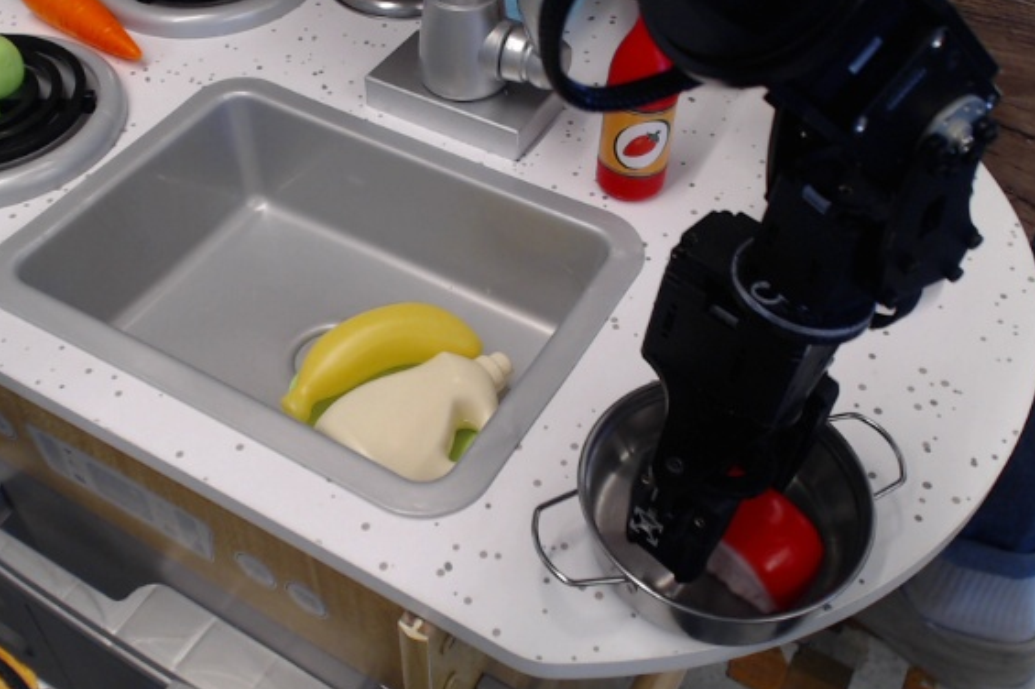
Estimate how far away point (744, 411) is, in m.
0.325
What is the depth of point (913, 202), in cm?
25.7
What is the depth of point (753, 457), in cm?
38.8
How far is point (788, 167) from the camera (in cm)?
28.4
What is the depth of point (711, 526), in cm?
32.2
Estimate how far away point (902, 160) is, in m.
0.253
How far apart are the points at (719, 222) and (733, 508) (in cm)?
8.4
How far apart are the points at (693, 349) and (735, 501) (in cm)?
4.6
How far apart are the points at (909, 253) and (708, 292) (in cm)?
5.8
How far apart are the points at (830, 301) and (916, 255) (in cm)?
2.4
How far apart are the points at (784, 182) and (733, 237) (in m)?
0.036
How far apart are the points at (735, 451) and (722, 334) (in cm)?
3.4
